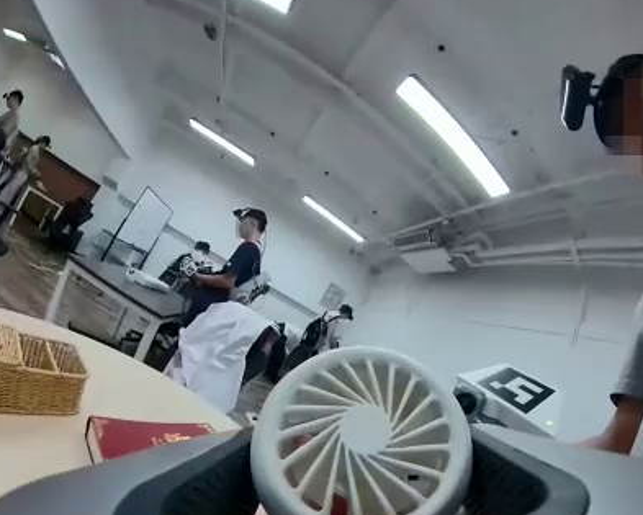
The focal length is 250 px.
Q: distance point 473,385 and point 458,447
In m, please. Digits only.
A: 0.14
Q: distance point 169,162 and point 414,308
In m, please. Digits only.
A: 5.46
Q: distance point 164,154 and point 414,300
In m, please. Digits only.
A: 5.61
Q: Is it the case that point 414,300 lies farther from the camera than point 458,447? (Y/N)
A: Y.
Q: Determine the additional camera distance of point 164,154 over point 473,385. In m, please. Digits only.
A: 4.50
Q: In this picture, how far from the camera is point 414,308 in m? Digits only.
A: 3.92
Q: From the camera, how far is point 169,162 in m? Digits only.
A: 4.70
